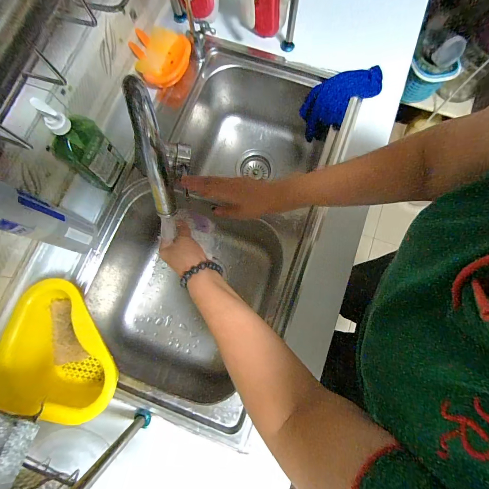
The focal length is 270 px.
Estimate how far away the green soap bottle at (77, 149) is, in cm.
46.6
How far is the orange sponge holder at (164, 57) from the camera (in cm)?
58.9
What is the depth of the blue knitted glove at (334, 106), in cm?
64.2
